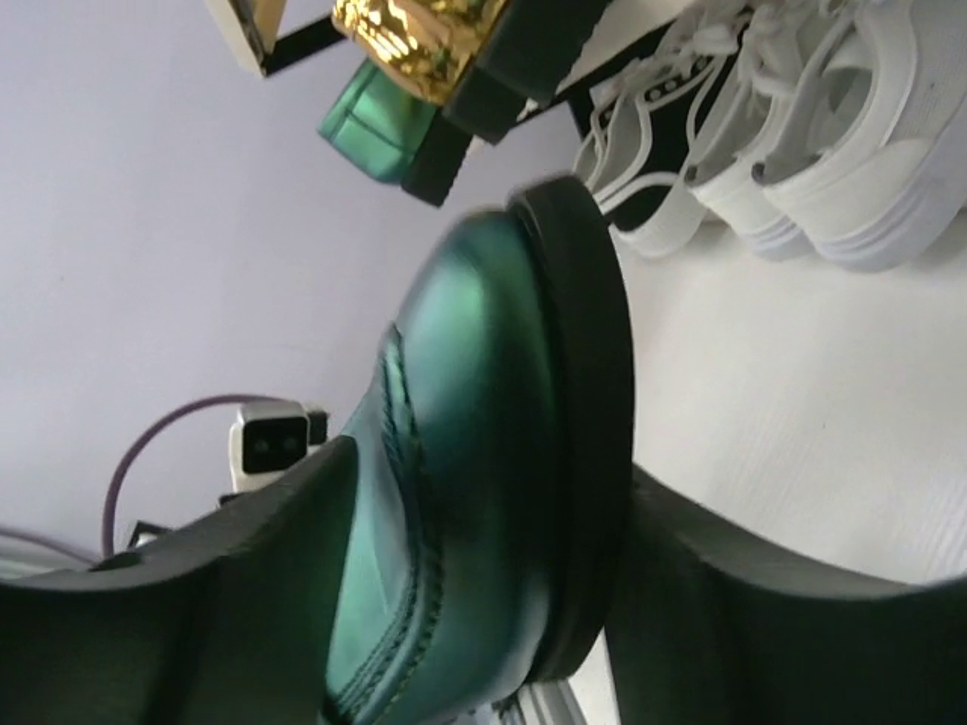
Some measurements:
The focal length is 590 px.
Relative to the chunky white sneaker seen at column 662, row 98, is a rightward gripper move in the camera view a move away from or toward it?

Toward.

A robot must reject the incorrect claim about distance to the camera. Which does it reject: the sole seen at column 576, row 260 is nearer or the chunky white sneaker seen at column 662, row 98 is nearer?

The chunky white sneaker is nearer.

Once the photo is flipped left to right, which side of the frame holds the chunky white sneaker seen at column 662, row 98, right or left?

Left.

